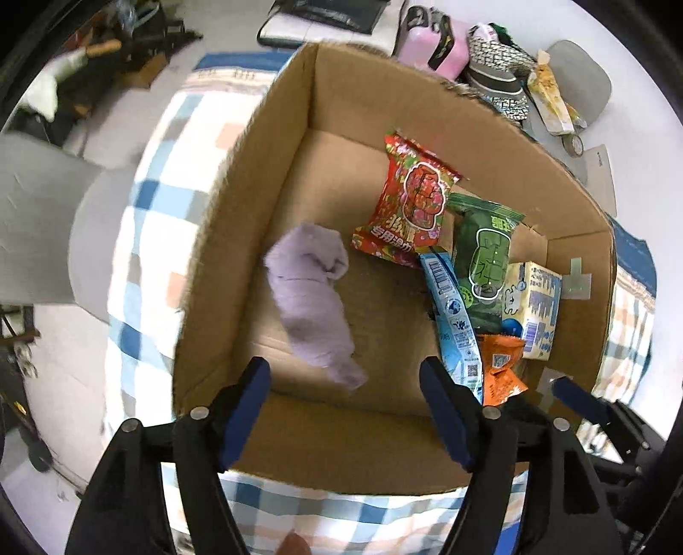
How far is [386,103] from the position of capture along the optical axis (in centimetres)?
15.4

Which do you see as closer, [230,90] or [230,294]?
[230,294]

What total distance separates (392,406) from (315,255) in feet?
0.510

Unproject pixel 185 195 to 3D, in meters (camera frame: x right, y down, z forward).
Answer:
(-0.139, -0.083, 0.188)

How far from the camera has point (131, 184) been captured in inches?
7.41

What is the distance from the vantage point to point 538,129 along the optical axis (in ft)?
2.051

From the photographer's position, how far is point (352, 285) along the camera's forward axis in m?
0.217

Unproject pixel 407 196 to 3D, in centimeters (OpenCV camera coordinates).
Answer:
(4.9, -7.2, 18.9)

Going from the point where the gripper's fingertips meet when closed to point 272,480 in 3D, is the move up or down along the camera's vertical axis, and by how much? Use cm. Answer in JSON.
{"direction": "down", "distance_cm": 6.1}

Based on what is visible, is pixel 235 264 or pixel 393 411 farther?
pixel 393 411

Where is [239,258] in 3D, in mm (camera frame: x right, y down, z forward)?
(-66, -19, 156)

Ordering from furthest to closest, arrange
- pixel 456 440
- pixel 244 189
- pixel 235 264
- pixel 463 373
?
pixel 463 373, pixel 235 264, pixel 244 189, pixel 456 440

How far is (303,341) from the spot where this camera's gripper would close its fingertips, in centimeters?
4.9

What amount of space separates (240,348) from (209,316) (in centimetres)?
8.0

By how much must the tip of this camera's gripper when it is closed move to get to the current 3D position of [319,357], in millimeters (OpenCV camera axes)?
(-17, 12, 44)

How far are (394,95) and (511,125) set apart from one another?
0.087 metres

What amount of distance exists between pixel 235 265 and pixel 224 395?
3.64 inches

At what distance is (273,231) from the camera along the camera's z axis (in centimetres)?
20.4

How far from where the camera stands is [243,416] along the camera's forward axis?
8.0cm

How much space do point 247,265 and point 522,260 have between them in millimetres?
284

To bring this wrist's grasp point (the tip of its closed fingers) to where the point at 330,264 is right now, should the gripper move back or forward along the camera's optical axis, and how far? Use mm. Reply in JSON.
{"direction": "forward", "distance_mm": 42}

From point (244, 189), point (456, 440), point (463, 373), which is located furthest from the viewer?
point (463, 373)

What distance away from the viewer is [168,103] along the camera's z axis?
18.9cm

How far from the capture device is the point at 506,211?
0.197 metres

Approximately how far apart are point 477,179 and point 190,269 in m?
0.242

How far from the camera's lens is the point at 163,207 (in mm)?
186

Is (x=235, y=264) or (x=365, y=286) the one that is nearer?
(x=235, y=264)
